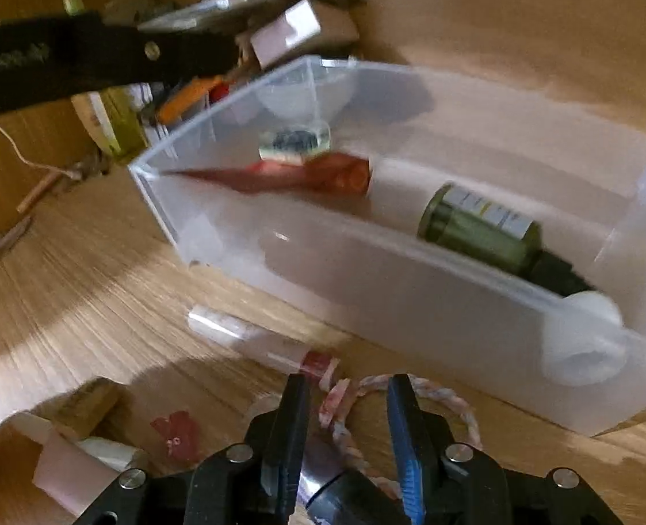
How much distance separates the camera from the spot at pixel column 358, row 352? About 16.0 cm
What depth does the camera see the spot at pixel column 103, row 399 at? About 14.5 cm
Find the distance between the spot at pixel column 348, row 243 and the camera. About 11.2 cm
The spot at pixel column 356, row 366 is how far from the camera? About 15.5 cm
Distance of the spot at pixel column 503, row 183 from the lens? About 22.2 cm
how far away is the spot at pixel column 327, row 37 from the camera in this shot About 26.5 cm
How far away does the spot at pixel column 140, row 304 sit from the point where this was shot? About 20.3 cm
